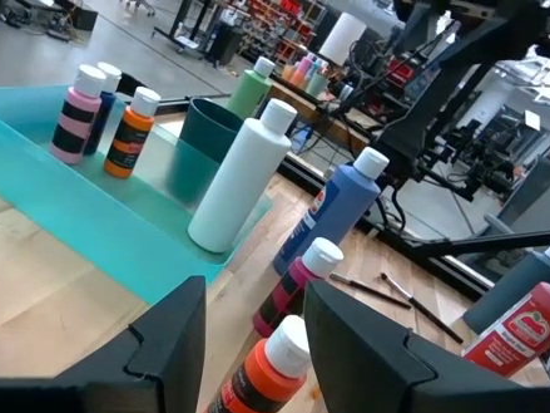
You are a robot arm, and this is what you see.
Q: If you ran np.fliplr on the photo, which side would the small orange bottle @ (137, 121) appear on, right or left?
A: right
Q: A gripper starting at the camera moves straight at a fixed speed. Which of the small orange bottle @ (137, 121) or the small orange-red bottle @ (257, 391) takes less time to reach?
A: the small orange-red bottle
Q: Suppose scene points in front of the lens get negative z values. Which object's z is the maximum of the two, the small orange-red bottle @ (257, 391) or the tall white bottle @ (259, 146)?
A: the small orange-red bottle
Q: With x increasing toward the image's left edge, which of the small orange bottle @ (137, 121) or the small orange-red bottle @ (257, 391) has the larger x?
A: the small orange bottle
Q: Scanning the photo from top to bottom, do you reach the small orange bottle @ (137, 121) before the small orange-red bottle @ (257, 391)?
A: yes
